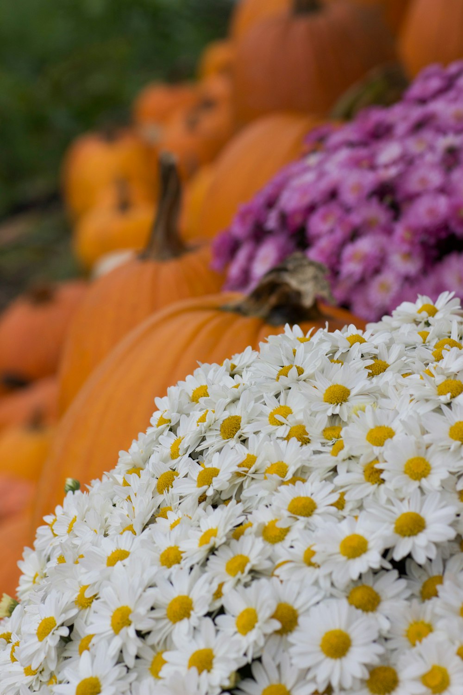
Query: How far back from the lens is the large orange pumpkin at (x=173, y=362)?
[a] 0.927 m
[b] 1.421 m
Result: [a] 0.927 m
